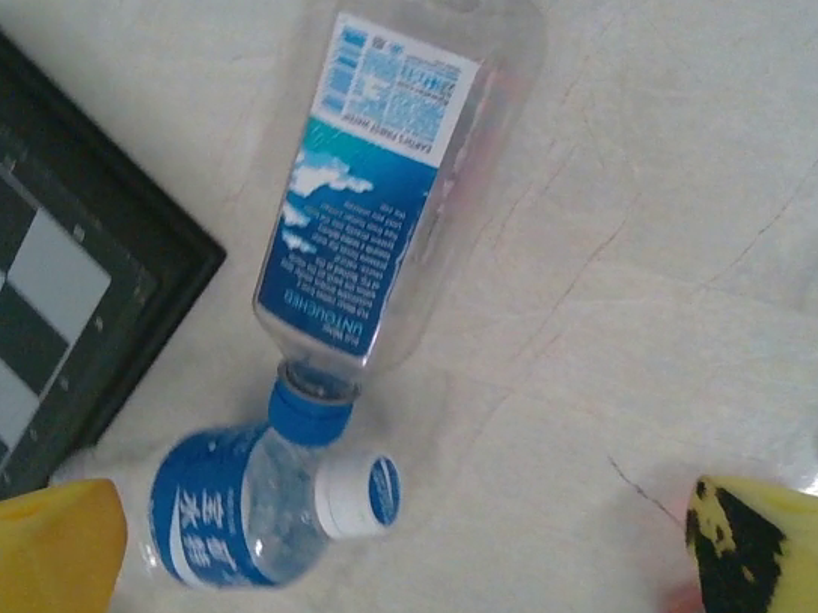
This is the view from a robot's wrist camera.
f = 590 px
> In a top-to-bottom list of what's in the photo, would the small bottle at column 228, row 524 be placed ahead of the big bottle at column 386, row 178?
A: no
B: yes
A
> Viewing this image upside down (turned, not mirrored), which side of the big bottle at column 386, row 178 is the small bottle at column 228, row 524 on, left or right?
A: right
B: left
A
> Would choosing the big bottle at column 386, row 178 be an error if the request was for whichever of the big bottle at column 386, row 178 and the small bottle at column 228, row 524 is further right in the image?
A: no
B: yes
A
